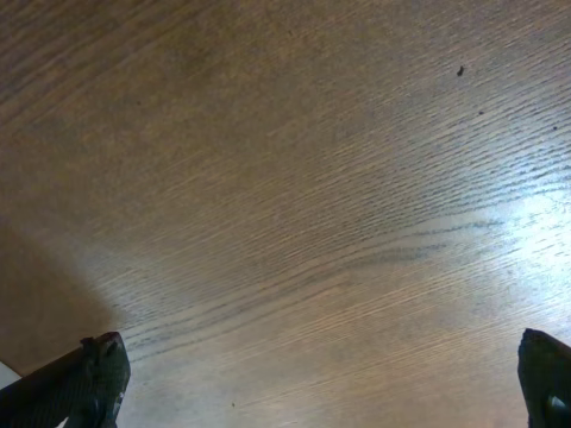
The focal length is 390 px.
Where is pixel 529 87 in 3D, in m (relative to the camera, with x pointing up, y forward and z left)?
(0.063, 0.181, -0.121)

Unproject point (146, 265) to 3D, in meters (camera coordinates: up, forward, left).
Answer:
(-0.032, 0.248, 0.086)

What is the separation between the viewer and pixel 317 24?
17.8cm

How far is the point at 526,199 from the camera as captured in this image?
20.7 centimetres

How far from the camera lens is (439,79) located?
0.18 meters

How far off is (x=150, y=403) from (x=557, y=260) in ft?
1.01

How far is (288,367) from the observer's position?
279 mm

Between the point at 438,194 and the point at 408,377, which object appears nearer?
the point at 438,194

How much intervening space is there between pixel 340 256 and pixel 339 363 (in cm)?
9.0

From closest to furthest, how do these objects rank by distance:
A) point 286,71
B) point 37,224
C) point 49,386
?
point 49,386
point 286,71
point 37,224

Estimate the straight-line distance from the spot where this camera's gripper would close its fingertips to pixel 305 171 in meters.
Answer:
0.13

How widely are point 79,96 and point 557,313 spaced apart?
312mm

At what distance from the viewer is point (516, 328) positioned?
0.25m

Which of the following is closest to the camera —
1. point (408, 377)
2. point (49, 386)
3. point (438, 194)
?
point (49, 386)

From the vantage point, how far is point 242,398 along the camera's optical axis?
0.976 ft

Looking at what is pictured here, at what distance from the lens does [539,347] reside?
83mm

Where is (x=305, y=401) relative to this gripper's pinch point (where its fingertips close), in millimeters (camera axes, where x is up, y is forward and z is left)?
(-109, 199, -9)

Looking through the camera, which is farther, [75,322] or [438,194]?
[75,322]

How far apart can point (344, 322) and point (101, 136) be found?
0.604ft

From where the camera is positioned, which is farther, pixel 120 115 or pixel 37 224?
pixel 37 224

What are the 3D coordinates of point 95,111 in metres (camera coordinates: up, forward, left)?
(0.053, 0.206, 0.098)

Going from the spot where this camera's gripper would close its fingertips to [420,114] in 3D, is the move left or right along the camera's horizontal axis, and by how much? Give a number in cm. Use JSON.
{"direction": "right", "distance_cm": 6.2}

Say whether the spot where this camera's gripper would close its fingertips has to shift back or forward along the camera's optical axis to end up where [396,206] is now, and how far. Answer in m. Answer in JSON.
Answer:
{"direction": "forward", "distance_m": 0.121}

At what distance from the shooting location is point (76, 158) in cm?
21.9

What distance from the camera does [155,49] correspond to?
190 mm

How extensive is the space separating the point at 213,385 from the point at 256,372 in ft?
0.12
